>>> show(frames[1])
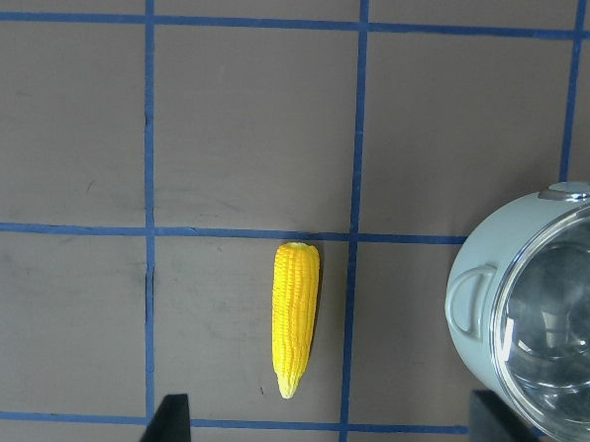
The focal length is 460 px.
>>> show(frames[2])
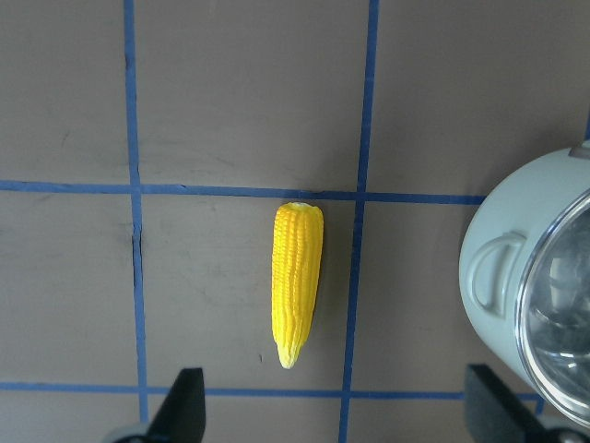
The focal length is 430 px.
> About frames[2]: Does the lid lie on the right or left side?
Right.
